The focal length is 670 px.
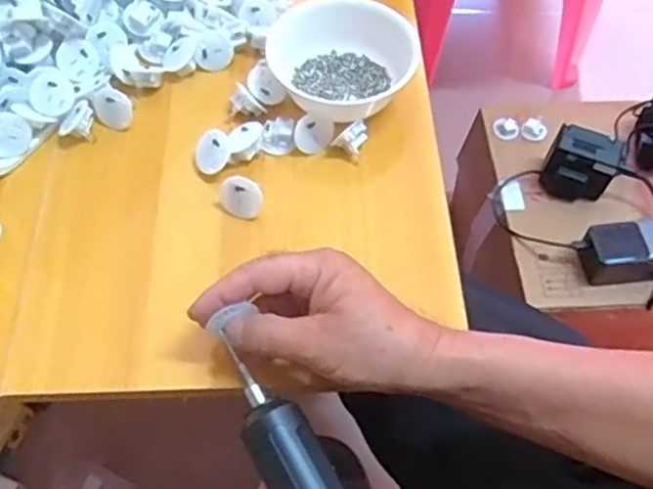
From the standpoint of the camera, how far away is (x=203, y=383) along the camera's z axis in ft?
1.392

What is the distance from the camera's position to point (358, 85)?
0.548 metres

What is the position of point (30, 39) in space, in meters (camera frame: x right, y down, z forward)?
(-0.231, -0.160, 0.523)

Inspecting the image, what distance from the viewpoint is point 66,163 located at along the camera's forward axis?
51.1 centimetres

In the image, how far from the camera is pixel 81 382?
421 mm

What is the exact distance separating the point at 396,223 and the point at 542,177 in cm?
39.5

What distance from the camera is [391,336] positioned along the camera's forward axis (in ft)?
1.209

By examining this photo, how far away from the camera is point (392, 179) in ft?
1.692

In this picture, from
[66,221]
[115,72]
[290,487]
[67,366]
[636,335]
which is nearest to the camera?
[290,487]

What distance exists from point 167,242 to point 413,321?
0.648 feet

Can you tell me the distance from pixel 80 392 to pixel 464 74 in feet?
3.603

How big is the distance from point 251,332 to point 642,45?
4.454ft

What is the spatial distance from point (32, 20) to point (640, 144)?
0.692 meters

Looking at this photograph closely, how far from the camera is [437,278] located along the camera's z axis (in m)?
0.473

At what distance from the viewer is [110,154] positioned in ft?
1.709

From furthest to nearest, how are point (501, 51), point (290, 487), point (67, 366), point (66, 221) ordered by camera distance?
1. point (501, 51)
2. point (66, 221)
3. point (67, 366)
4. point (290, 487)

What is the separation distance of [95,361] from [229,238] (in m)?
0.124

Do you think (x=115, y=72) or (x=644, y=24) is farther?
(x=644, y=24)

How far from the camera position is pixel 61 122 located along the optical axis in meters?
0.518

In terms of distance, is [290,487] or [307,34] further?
[307,34]

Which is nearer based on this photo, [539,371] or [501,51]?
[539,371]

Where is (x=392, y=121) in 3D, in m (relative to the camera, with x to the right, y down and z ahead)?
(0.052, -0.096, 0.523)

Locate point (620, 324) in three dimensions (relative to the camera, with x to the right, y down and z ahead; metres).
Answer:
(0.337, 0.091, 0.769)
